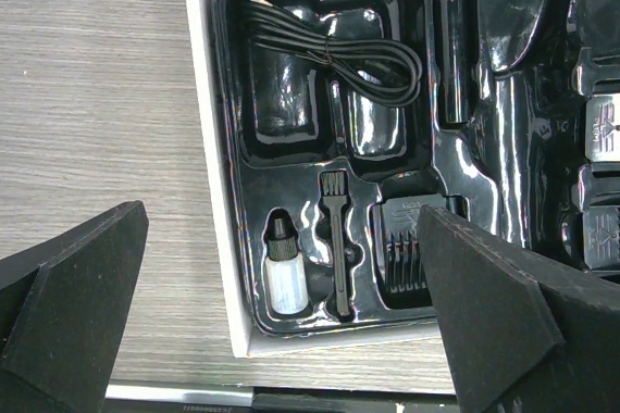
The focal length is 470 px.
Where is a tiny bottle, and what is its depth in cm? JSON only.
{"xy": [284, 266], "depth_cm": 25.2}
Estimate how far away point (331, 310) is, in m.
0.256
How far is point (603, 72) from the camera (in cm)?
23.9
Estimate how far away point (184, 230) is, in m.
0.304
